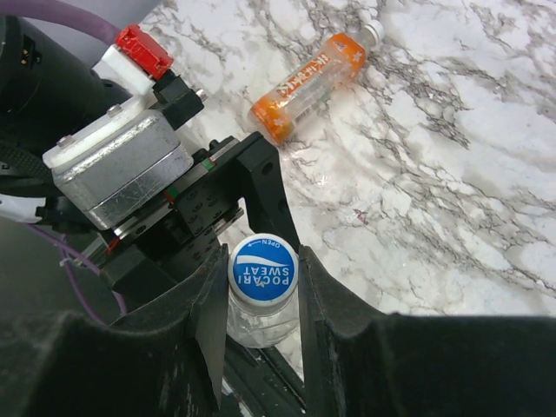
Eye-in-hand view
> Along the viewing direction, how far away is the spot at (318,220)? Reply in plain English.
The z-distance from the camera to the spot at (318,220) is 48.7 centimeters.
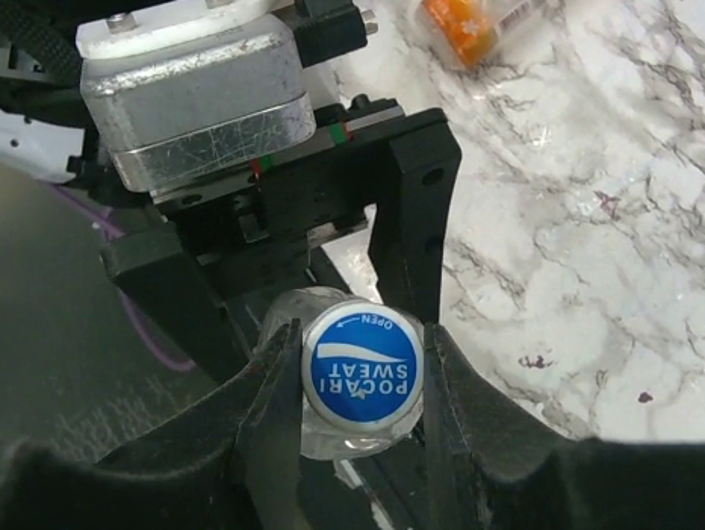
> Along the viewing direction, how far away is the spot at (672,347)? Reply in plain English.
The z-distance from the camera to the spot at (672,347) is 41.9 centimeters.
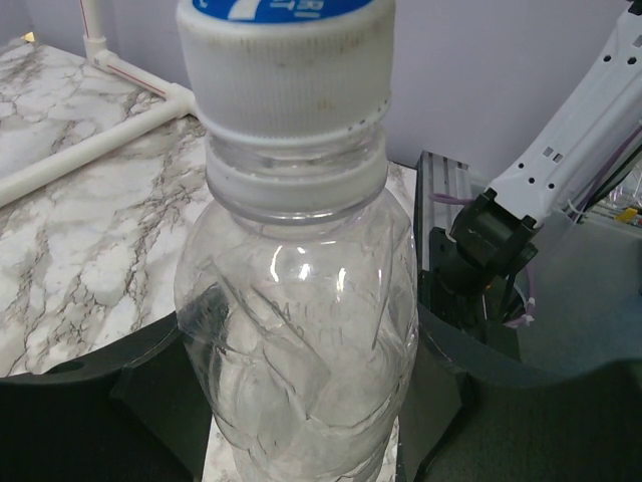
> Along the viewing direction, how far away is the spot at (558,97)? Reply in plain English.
The z-distance from the camera to the spot at (558,97) is 61.9 centimeters.
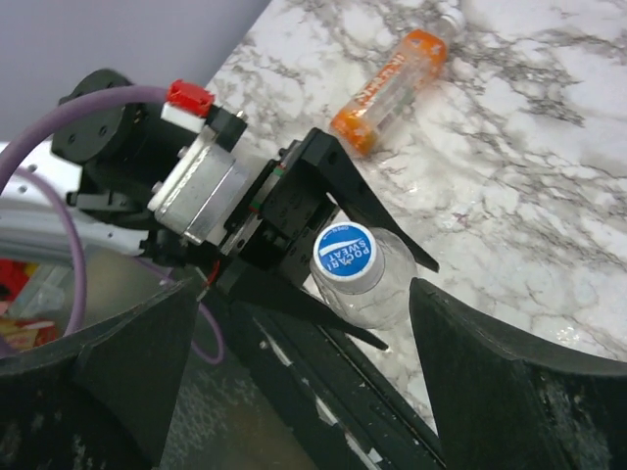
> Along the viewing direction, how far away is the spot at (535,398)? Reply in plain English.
The z-distance from the camera to the spot at (535,398) is 6.2 centimeters.
